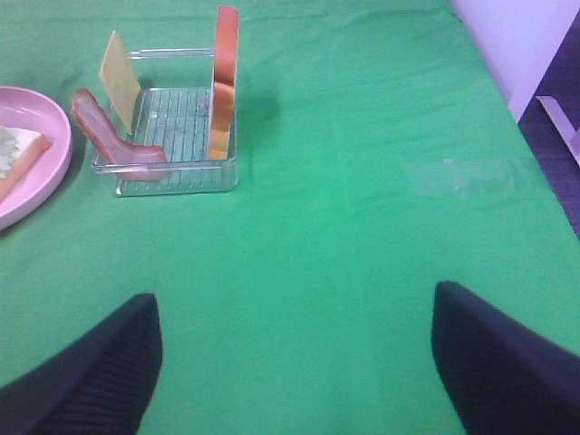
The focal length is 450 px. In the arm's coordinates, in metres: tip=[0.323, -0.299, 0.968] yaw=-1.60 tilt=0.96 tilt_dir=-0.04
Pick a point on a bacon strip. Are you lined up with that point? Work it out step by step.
Bacon strip: at (104, 127)
Where the gripper would land if lowered vertically: below the picture
Offset right in the picture ≈ -0.168 m
Offset up in the picture ≈ 0.266 m
Picture right, in the arm's axes = (cos(yaw), sin(yaw)) = (cos(-1.60), sin(-1.60)) = (-0.029, -1.000)
Picture up, in the arm's axes = (-sin(yaw), cos(yaw)) = (1.000, -0.029)
Move = offset right × picture right + offset up × picture up = -0.168 × (-0.029, -1.000) + 0.266 × (1.000, -0.029) = (0.271, 0.160) m
Target = tip + move = (0.323, -0.299) + (0.271, 0.160) = (0.594, -0.139) m
Distance to move = √(0.271² + 0.160²) = 0.315 m
Lined up (within 0.02 m)? 0.315 ≥ 0.02, so no
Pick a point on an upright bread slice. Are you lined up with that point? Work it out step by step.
Upright bread slice: at (224, 82)
Where the gripper would land if lowered vertically: below the picture
Offset right in the picture ≈ -0.050 m
Offset up in the picture ≈ 0.279 m
Picture right, in the arm's axes = (cos(yaw), sin(yaw)) = (cos(-1.60), sin(-1.60)) = (-0.029, -1.000)
Picture up, in the arm's axes = (-sin(yaw), cos(yaw)) = (1.000, -0.029)
Move = offset right × picture right + offset up × picture up = -0.050 × (-0.029, -1.000) + 0.279 × (1.000, -0.029) = (0.280, 0.042) m
Target = tip + move = (0.323, -0.299) + (0.280, 0.042) = (0.603, -0.257) m
Distance to move = √(0.280² + 0.042²) = 0.283 m
Lined up (within 0.02 m)? 0.283 ≥ 0.02, so no
